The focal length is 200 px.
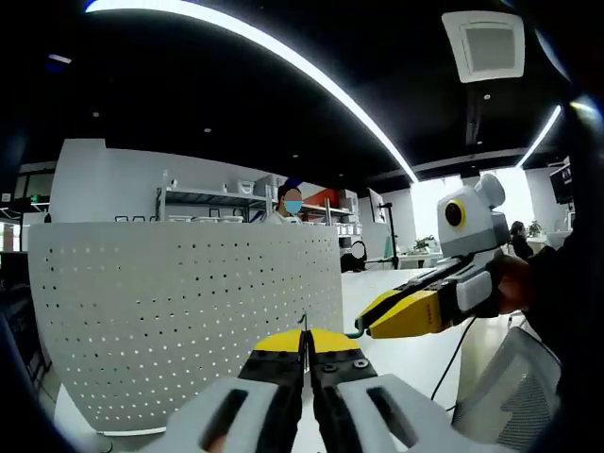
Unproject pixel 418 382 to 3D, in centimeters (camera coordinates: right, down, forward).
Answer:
(24.8, 31.9, 28.9)

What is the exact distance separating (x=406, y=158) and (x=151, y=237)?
474.1 cm

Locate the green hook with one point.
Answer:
(359,332)

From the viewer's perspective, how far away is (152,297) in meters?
0.22

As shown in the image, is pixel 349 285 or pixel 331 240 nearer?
pixel 331 240

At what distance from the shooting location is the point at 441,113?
7.283 feet

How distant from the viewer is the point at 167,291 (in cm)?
23.9

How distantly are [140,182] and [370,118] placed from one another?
10.194ft

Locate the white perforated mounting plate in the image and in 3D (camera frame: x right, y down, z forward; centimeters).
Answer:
(179,321), at (-19.1, 13.3, 24.5)

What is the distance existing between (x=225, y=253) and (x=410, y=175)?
15.358 ft

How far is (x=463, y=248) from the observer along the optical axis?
5.73 inches

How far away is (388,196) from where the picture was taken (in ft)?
17.51

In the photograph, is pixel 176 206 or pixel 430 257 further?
pixel 430 257

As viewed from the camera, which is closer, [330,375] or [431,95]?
[330,375]

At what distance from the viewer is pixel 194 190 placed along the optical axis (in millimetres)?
2079

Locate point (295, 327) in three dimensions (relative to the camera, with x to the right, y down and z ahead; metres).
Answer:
(-0.018, 0.207, 0.418)

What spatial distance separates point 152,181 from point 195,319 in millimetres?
2732

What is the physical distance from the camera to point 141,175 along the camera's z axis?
192.8 centimetres

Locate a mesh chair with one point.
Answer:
[514,396]

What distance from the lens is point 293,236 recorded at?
1.454 feet
